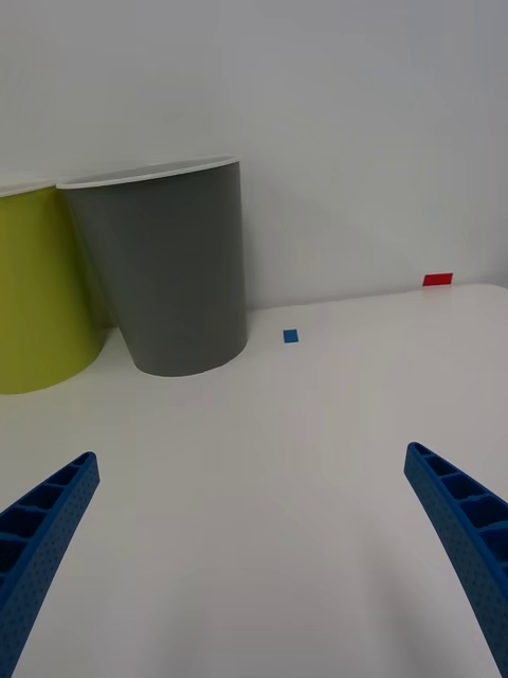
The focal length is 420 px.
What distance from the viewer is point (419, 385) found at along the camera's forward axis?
43.1 cm

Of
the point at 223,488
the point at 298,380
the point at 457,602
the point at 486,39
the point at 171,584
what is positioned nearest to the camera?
the point at 457,602

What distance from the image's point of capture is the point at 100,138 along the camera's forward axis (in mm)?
545

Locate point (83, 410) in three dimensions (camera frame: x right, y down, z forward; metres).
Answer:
(-0.185, 0.076, 0.460)

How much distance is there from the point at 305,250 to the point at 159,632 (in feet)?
1.662

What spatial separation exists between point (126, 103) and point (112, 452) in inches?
17.02

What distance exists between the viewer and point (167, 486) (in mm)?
346

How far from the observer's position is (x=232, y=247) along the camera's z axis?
18.34 inches

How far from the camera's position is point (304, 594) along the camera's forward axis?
0.832 feet

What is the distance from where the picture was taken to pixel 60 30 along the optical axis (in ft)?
1.610

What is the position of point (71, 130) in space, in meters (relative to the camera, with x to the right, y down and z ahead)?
(-0.234, -0.278, 0.541)

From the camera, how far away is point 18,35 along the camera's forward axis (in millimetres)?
492

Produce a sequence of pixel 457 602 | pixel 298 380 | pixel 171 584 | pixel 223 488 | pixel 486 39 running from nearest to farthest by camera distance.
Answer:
pixel 457 602 < pixel 171 584 < pixel 223 488 < pixel 298 380 < pixel 486 39

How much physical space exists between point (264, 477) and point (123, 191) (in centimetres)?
28.4

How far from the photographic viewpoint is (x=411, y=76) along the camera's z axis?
51.7 centimetres

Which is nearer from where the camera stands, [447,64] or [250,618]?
[250,618]

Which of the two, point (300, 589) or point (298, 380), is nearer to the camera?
point (300, 589)

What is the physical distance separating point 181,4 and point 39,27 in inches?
6.74

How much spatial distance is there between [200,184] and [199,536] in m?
0.309

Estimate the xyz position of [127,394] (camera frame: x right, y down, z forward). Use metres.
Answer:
(-0.141, 0.060, 0.479)

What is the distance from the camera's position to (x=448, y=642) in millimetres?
222

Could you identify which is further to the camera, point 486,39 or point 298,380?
point 486,39

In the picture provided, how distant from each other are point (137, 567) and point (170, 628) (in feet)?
0.169
